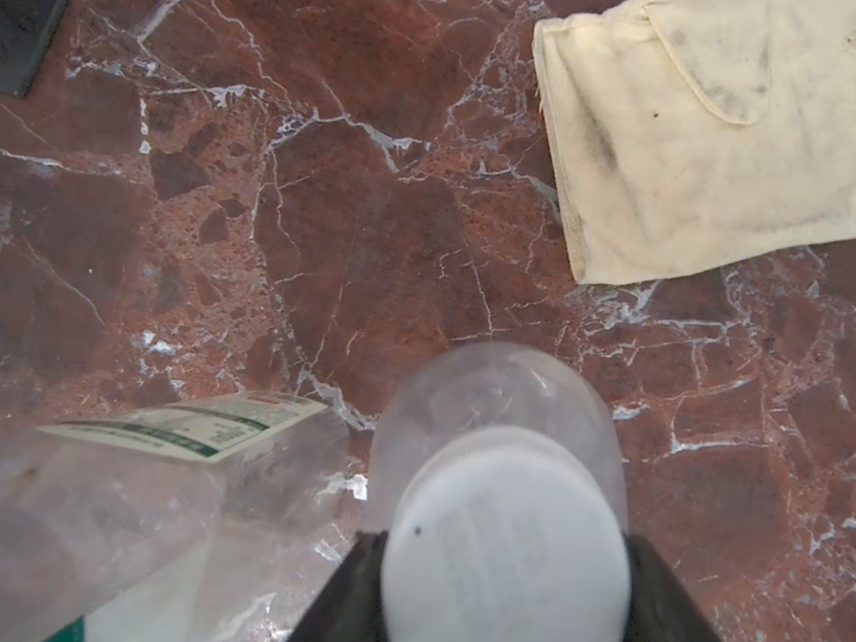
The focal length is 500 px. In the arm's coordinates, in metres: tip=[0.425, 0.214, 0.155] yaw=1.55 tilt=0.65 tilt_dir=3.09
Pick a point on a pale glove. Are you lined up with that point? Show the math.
Pale glove: pixel (780, 114)
Going straight down, the gripper lands at: (501, 555)
Gap right in the image ≈ 0.148 m
Gap up in the image ≈ 0.155 m
Image right, in the arm's axes = (cos(yaw), sin(yaw)) = (cos(1.55), sin(1.55)) = (0.021, 1.000)
Image up, in the arm's axes = (-sin(yaw), cos(yaw)) = (-1.000, 0.021)
Move = gap right × image right + gap up × image up = 0.148 × (0.021, 1.000) + 0.155 × (-1.000, 0.021) = (-0.152, 0.151) m
New position = tip + move = (0.425, 0.214) + (-0.152, 0.151) = (0.273, 0.365) m
Distance to move = √((-0.152)² + 0.151²) = 0.214 m
Lined up (within 0.02 m)? 0.214 ≥ 0.02, so no
